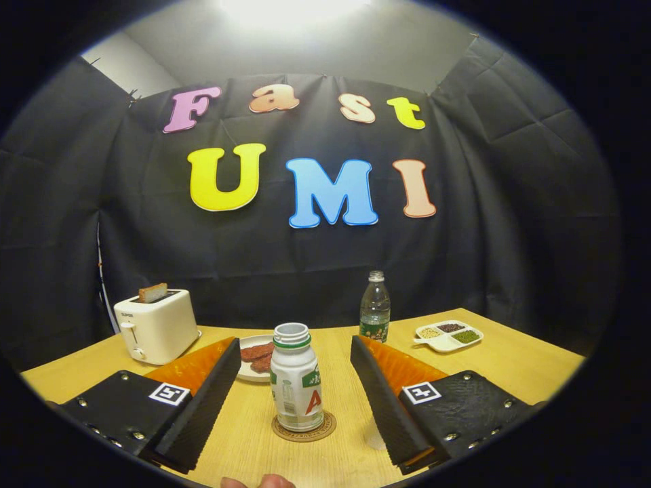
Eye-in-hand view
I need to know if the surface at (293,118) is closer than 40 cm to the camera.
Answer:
No
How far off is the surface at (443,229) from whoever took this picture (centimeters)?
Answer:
Around 88.0 cm
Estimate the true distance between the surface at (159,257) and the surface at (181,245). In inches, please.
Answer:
Around 4.4 in
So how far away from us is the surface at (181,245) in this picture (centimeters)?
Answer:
Around 68.8 cm
